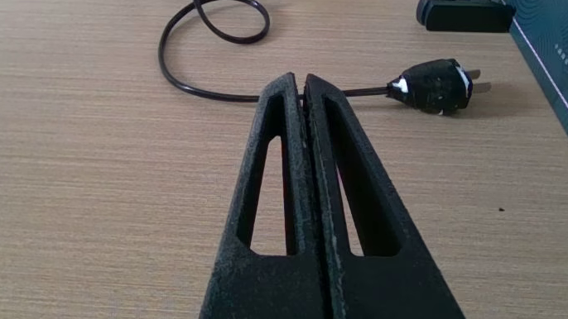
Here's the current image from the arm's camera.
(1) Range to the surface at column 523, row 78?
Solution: The camera is separated from the surface at column 523, row 78 by 0.338 metres.
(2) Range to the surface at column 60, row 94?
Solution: The camera is separated from the surface at column 60, row 94 by 0.306 metres.
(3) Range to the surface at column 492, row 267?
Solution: The camera is separated from the surface at column 492, row 267 by 0.237 metres.
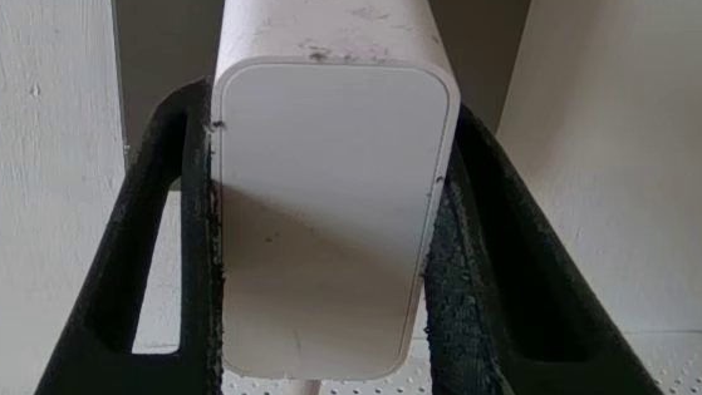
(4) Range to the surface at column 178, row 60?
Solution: The camera is separated from the surface at column 178, row 60 by 0.168 metres.
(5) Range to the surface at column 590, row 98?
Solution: The camera is separated from the surface at column 590, row 98 by 0.201 metres.
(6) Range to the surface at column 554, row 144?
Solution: The camera is separated from the surface at column 554, row 144 by 0.209 metres.
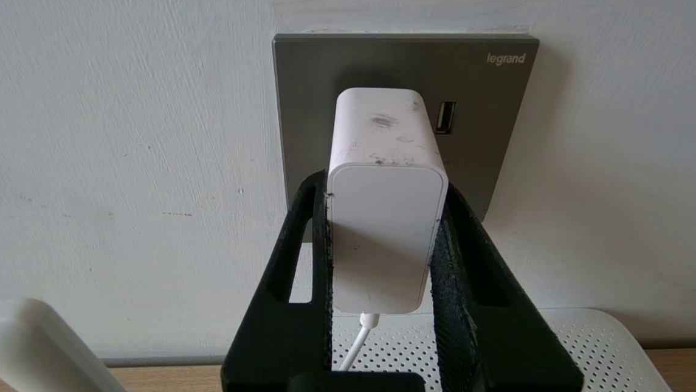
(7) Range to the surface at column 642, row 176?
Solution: The camera is separated from the surface at column 642, row 176 by 0.173 metres.
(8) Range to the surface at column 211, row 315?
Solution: The camera is separated from the surface at column 211, row 315 by 0.220 metres.
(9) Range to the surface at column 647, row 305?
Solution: The camera is separated from the surface at column 647, row 305 by 0.228 metres.
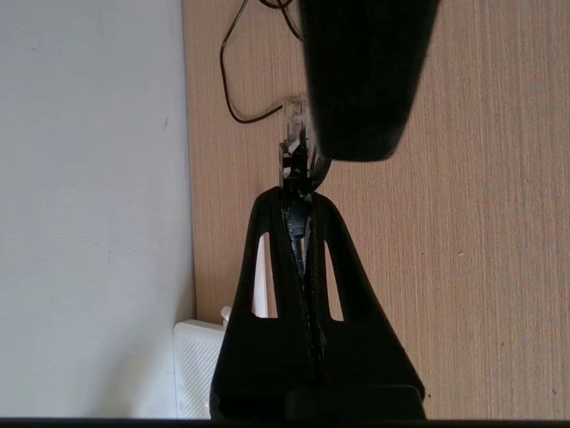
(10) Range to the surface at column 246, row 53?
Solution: The camera is separated from the surface at column 246, row 53 by 0.442 metres.
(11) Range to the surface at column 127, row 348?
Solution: The camera is separated from the surface at column 127, row 348 by 0.428 metres.
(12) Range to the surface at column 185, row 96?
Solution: The camera is separated from the surface at column 185, row 96 by 0.505 metres.
